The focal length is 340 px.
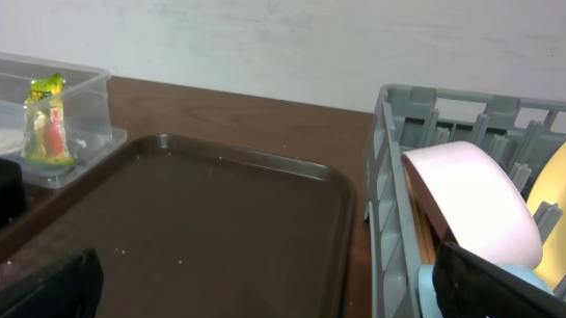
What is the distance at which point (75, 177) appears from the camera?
38.0 cm

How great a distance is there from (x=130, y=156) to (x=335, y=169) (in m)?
0.267

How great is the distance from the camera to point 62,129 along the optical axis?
0.369 m

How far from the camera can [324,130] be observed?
0.538 meters

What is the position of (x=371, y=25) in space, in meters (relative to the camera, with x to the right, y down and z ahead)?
(0.137, -0.209, 0.531)

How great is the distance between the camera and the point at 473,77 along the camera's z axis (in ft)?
1.761

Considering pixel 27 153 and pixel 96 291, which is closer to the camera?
pixel 96 291

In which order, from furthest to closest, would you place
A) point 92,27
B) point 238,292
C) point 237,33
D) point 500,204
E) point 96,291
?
1. point 92,27
2. point 237,33
3. point 238,292
4. point 500,204
5. point 96,291

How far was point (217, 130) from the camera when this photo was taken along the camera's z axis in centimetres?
51.6

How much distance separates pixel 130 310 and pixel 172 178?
174mm

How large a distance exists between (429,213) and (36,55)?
0.864 meters

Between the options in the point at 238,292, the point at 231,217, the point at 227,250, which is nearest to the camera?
the point at 238,292

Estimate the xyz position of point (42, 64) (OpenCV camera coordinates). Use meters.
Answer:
(-0.343, -0.134, 0.451)

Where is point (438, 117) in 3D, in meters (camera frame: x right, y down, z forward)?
(0.202, -0.054, 0.451)

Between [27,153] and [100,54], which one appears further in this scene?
[100,54]

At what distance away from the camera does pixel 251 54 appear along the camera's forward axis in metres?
0.599

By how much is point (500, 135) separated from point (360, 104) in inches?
8.59

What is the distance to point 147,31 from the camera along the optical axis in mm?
626

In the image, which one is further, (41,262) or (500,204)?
(41,262)

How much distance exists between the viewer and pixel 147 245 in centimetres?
30.8

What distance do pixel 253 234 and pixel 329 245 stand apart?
7.4 centimetres

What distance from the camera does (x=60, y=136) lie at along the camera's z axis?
14.65 inches

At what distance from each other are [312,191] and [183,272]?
0.566ft
